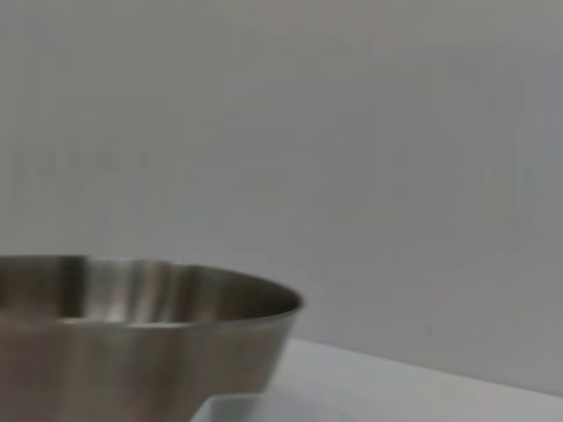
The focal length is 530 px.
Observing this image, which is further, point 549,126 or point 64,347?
point 549,126

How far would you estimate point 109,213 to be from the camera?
68.0cm

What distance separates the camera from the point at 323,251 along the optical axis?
1.891 feet

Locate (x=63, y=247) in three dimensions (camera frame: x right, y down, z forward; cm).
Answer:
(-29.5, 4.6, 70.7)

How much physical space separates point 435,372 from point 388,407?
0.126 metres

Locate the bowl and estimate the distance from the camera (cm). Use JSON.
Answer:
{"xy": [131, 335], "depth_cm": 24.8}

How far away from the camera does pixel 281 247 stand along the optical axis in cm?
59.4

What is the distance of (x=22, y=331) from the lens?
244 mm

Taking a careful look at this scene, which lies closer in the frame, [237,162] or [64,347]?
[64,347]

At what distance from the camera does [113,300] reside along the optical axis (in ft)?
1.368

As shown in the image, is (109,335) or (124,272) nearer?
(109,335)

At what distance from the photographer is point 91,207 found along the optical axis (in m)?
0.690

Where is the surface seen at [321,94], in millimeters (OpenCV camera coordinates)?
(36, -127, 572)

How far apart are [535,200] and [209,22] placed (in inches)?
15.77

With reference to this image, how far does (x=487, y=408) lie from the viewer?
17.55 inches

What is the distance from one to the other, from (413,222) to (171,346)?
341mm

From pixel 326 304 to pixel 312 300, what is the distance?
0.017 m

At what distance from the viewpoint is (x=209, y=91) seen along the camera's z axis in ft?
2.042
